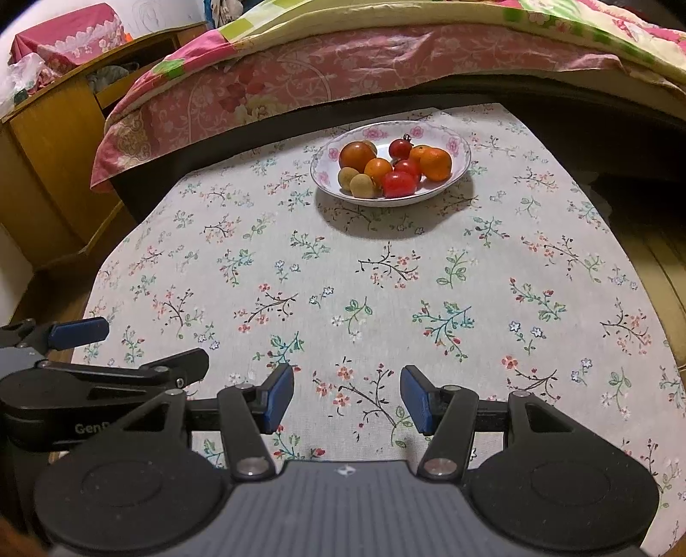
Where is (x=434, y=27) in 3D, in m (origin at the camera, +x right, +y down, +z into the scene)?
(0.128, -0.390, 0.330)

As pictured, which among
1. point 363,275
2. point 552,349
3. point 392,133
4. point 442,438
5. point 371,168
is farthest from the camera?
point 392,133

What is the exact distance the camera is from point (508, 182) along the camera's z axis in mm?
304

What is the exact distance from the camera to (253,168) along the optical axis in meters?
0.436

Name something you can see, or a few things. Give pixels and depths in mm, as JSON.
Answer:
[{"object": "bowl", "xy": [461, 165], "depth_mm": 301}, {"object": "table", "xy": [299, 274], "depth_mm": 287}, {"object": "red tomatoes", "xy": [399, 183], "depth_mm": 291}, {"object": "oranges", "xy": [435, 164], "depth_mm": 296}]

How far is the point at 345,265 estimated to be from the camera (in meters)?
0.282

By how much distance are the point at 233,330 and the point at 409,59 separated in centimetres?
41.4

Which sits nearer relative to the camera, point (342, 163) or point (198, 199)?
point (342, 163)

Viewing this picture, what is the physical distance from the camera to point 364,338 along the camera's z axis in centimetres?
23.4

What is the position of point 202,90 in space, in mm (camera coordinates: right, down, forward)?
(-231, -327, 395)

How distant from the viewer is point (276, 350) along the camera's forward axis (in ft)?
0.798

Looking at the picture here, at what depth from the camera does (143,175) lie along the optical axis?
48.4 cm

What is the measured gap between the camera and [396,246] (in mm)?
283

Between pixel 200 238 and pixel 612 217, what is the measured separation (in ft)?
2.696

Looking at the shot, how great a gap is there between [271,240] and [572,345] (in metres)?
0.294

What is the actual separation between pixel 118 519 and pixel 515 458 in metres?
0.076

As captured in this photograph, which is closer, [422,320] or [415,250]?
[422,320]

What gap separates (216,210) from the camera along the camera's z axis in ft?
1.273
